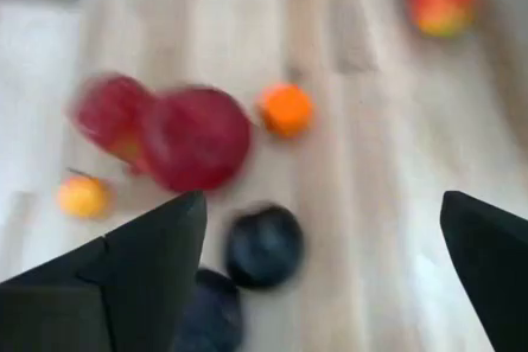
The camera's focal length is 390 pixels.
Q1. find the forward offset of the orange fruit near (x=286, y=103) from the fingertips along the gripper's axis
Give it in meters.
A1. 0.191 meters

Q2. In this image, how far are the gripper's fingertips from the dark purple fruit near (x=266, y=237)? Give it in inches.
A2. 5.4 inches

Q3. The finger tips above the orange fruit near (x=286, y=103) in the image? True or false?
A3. False

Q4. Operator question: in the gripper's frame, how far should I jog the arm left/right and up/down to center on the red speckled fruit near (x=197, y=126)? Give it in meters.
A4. Left by 0.069 meters and down by 0.021 meters

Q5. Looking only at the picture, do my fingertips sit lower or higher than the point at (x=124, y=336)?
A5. Higher

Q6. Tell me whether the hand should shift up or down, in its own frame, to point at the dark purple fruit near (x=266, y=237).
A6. Down

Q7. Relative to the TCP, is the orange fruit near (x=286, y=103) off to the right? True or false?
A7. False

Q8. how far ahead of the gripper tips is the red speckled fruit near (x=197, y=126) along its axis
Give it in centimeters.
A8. 13.5 centimeters

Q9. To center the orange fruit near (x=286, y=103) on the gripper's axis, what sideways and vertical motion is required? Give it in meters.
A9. Left by 0.013 meters and down by 0.021 meters

